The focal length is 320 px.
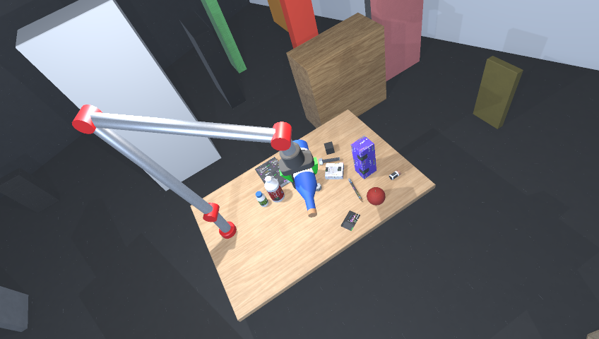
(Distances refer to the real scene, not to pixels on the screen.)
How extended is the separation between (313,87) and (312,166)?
159.0cm

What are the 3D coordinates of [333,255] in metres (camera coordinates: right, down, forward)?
(0.140, 0.358, 1.345)

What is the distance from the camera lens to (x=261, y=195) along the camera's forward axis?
150.2cm

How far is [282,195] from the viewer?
1545 mm

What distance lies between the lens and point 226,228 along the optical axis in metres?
1.468

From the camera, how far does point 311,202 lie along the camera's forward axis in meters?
1.068

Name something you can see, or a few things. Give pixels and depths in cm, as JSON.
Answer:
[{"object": "box", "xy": [334, 171], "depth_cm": 155.6}, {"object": "card", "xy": [350, 220], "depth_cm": 141.2}, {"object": "bottle", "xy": [274, 189], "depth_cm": 147.8}]

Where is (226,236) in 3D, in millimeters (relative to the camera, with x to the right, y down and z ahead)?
(-338, 312, 1488)

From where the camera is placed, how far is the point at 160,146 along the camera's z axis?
8.855 feet

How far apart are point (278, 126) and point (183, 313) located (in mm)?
1927

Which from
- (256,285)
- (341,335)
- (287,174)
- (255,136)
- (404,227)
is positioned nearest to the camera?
(255,136)

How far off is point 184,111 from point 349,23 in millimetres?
1516

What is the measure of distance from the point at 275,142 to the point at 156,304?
6.738 feet

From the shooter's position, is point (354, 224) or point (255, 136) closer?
point (255, 136)

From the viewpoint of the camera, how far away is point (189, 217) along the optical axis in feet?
9.124

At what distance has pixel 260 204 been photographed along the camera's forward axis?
61.20 inches

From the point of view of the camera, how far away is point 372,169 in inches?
59.40

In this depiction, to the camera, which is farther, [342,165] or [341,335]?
[341,335]
